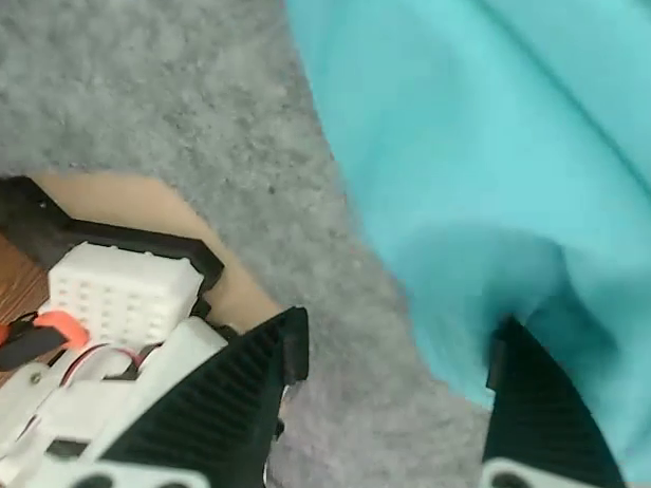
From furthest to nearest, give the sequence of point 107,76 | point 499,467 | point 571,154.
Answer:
point 107,76
point 571,154
point 499,467

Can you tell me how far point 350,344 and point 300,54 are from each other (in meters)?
0.096

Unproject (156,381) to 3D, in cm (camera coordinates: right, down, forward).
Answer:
(-5.5, 4.5, 15.7)

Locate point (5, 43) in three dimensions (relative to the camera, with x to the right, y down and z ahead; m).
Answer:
(-0.087, -0.055, 0.132)

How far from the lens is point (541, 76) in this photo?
0.307ft

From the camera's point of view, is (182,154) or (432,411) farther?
(432,411)

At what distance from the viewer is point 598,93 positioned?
9.2 cm

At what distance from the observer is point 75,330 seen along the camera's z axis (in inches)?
7.68

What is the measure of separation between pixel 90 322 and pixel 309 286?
0.316ft

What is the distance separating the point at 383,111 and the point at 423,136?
1.1 centimetres

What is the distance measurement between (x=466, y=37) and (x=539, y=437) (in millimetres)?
76

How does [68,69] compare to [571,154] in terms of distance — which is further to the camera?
[68,69]

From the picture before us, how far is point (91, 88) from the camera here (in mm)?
135

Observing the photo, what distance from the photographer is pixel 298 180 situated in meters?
0.131

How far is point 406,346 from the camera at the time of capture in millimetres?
153

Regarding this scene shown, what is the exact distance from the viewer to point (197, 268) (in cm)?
17.2

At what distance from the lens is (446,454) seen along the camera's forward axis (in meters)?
0.176

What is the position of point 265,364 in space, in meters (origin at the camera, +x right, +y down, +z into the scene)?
(-0.013, 0.027, 0.108)

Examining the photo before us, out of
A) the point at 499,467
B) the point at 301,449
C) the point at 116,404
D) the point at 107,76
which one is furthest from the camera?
the point at 301,449

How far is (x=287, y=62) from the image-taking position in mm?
111

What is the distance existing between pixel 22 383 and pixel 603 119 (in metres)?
0.221

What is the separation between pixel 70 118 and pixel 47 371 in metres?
0.114

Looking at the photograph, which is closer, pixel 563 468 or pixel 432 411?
pixel 563 468
